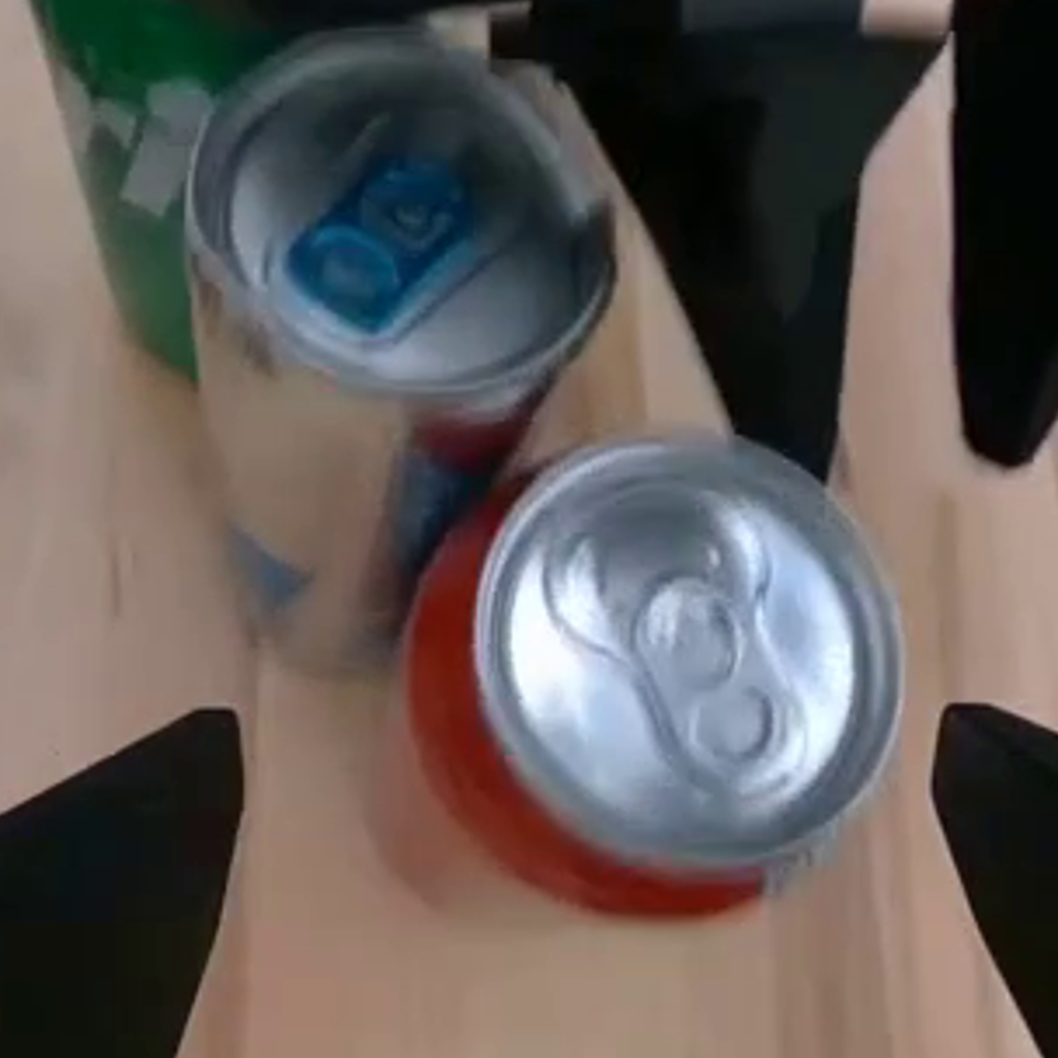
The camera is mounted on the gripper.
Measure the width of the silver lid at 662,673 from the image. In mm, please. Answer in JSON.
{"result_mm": 55}

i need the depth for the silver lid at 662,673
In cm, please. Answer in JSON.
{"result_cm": 13.5}

